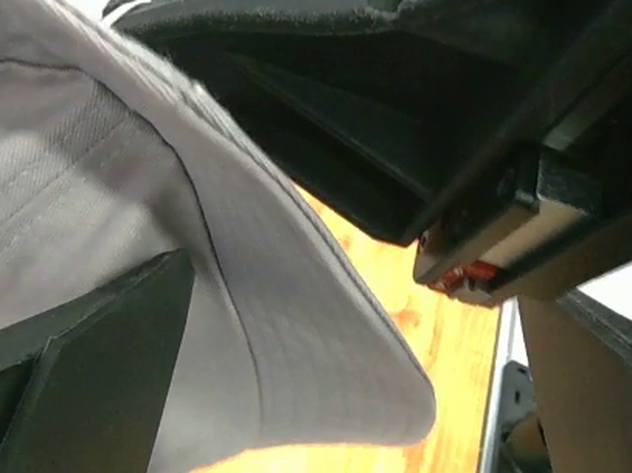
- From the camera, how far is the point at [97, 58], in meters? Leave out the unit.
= 0.109
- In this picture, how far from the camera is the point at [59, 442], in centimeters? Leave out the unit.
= 9.0
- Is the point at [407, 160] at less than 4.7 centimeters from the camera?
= No.
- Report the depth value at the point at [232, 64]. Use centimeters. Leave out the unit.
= 11.5
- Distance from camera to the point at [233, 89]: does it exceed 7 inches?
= No.
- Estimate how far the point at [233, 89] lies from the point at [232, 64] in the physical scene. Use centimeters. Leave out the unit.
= 0.8
